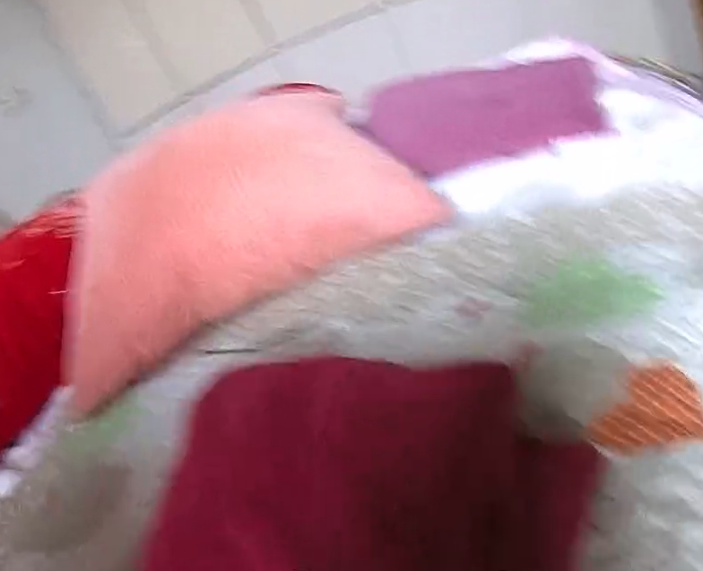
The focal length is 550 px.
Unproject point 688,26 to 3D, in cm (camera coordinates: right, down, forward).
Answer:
(135.1, -123.7, 187.8)

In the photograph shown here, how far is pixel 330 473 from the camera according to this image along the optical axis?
21.1 centimetres

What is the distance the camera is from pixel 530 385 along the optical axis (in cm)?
26.8

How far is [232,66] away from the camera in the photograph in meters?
1.993

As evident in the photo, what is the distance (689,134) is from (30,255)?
2.702 feet

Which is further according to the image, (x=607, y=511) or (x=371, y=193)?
(x=371, y=193)

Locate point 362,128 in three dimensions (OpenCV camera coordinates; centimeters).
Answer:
(1.3, -23.2, 78.9)

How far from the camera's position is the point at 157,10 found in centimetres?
191.3

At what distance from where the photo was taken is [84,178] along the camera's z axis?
6.894 ft

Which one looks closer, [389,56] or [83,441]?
[83,441]

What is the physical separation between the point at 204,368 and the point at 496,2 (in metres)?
1.664

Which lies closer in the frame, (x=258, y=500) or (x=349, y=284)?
(x=258, y=500)

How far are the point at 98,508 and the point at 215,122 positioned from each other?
1.391 ft

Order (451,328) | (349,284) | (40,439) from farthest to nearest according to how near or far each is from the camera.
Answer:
(40,439) > (349,284) > (451,328)

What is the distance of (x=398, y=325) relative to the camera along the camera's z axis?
386 millimetres

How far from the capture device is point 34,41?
1.922m

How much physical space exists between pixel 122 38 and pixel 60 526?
2167mm

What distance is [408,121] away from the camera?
0.743 m

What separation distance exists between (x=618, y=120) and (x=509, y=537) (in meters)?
0.537

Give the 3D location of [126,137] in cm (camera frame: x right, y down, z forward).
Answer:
(-97.4, -70.8, 226.4)

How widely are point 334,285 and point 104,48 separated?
2140 mm

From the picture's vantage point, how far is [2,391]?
57.5 centimetres

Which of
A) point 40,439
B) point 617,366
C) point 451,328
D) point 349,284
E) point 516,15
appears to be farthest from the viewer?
point 516,15
